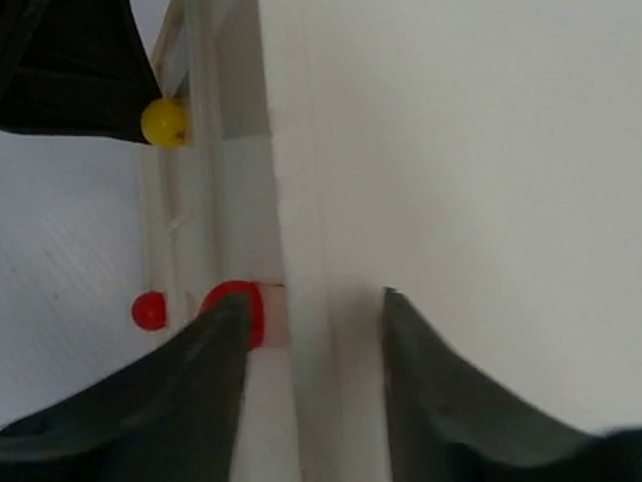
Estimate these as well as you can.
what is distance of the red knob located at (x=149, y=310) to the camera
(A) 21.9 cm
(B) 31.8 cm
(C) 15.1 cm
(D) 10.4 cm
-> B
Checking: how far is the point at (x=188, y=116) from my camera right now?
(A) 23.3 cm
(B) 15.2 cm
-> A
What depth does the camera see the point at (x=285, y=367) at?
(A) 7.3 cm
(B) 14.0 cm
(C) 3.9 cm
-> B
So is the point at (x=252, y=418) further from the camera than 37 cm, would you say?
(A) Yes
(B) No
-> B
